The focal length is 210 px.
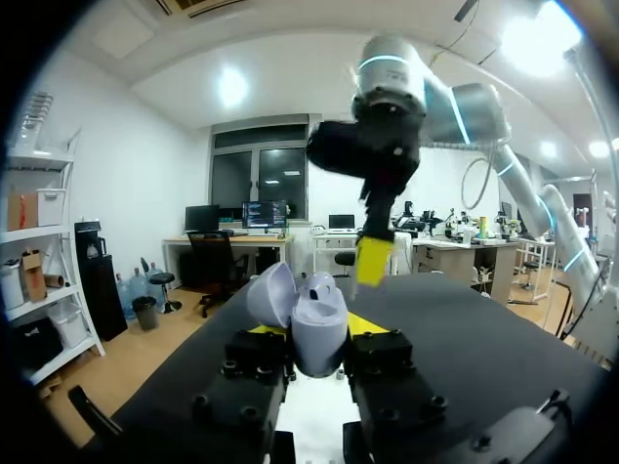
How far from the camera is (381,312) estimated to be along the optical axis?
39.9 centimetres

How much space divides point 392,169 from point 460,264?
1566mm

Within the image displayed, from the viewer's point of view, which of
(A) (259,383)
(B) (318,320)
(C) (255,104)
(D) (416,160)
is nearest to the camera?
(A) (259,383)

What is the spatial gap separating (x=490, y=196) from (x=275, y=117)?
3.633 meters

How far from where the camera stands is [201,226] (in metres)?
2.494

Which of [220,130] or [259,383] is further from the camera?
[220,130]

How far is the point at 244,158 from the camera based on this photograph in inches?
118.81

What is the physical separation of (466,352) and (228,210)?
3302 millimetres

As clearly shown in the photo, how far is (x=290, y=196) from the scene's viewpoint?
9.830 ft

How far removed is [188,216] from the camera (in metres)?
2.470

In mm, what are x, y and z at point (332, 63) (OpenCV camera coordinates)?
(208, -1700, 1537)

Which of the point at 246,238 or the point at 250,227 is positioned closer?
the point at 246,238

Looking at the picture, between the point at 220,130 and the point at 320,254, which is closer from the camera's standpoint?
the point at 320,254

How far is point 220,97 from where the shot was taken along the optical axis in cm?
200.4

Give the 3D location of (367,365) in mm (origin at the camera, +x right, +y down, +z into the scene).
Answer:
(23, 54, 68)

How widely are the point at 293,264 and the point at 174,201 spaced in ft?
6.285

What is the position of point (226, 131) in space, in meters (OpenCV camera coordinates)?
(-1.362, -1.646, 2.888)

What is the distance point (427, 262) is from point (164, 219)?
3.035 meters

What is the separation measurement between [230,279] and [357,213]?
1.847 meters

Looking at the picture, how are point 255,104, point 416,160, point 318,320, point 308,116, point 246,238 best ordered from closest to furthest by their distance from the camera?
point 318,320 → point 416,160 → point 246,238 → point 255,104 → point 308,116

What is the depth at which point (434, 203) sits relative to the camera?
2.499 m

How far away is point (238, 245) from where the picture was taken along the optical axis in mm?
2073

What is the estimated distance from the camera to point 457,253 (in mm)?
1265
